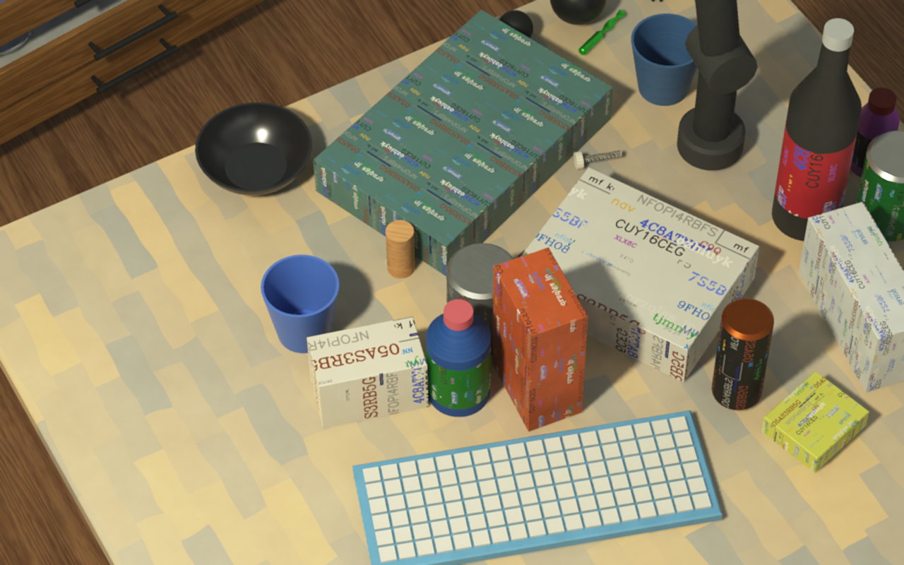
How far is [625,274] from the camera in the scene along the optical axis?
251.6cm

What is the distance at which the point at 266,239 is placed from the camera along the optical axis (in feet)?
8.607

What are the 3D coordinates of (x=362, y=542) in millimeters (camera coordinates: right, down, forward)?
(-90, 263, 2388)

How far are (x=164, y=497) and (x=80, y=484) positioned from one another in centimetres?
9.0

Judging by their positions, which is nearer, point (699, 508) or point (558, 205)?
point (699, 508)

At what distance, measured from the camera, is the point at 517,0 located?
4.045 m

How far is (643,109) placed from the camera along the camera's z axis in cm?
273.5

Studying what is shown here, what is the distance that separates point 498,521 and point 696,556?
0.202 metres

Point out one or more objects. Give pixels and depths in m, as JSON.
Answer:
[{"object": "box", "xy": [857, 292], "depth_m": 2.451}]

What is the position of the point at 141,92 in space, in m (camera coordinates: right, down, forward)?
(-0.515, -0.315, 3.924)

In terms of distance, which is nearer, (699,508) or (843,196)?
(699,508)

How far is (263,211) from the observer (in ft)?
8.686

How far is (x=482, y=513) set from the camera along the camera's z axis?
7.846 ft

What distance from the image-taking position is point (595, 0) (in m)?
2.770

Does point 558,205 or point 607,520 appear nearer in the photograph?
point 607,520

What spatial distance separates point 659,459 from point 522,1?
175.2 centimetres

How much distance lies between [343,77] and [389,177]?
1363 millimetres

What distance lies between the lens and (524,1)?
404.4 centimetres
